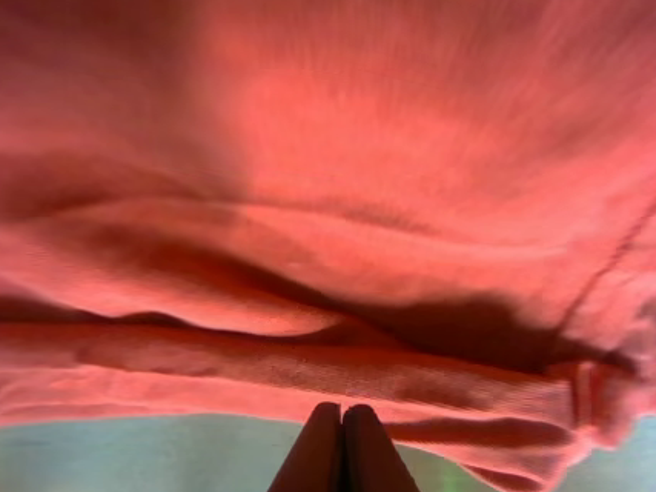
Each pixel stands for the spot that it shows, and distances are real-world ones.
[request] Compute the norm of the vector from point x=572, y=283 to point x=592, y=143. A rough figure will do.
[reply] 4 centimetres
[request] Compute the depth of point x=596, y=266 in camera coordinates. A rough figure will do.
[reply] 12 centimetres
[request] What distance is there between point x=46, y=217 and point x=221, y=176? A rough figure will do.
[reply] 4 centimetres
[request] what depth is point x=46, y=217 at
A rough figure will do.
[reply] 11 centimetres
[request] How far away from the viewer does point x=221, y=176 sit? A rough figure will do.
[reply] 11 centimetres
